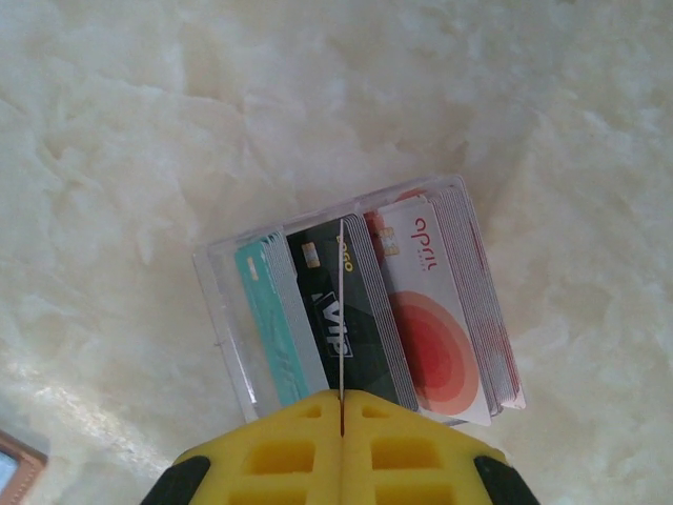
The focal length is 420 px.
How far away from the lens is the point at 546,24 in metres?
0.232

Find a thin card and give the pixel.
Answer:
(342, 305)

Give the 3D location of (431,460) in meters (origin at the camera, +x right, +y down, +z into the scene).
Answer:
(0.015, 0.033, 0.066)

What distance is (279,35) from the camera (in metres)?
0.220

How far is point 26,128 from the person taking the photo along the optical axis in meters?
0.211

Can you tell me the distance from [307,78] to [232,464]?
0.672 ft

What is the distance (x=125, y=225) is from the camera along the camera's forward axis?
217 millimetres

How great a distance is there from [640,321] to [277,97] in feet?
0.806

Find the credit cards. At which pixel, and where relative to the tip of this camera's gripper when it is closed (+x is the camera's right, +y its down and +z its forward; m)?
(368, 316), offset (0.012, -0.012, 0.073)

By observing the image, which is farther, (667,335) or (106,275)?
(667,335)

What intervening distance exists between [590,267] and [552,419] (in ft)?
0.298

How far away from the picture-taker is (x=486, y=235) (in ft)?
0.762

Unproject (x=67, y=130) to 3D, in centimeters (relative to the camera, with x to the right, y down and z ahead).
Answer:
(-14.0, -6.6, 21.3)

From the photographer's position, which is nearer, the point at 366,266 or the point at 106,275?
the point at 366,266

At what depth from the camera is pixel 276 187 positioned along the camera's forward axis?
222mm

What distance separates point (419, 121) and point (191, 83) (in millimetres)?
124

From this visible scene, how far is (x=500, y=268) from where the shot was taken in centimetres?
23.4

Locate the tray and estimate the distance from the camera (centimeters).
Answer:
[213, 289], 22.1 centimeters

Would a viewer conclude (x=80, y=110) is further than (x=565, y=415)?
No

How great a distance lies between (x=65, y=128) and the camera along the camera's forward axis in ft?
0.699
